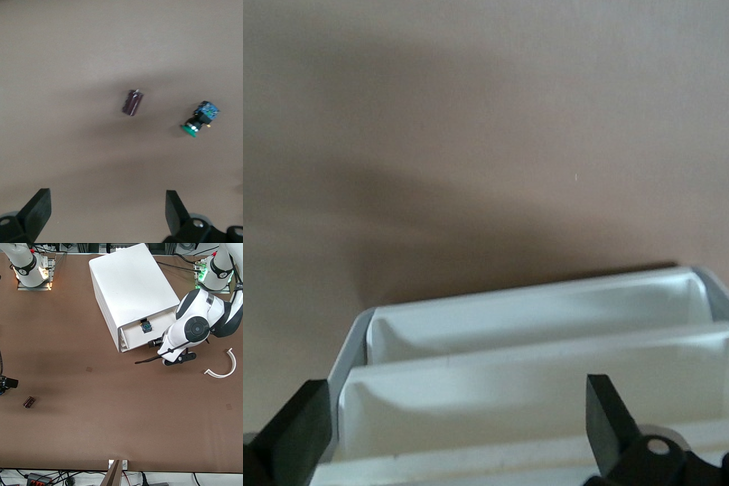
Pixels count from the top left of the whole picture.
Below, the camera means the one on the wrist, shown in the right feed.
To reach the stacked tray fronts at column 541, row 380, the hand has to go right.
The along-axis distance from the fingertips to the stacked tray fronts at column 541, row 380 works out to 0.113 meters.
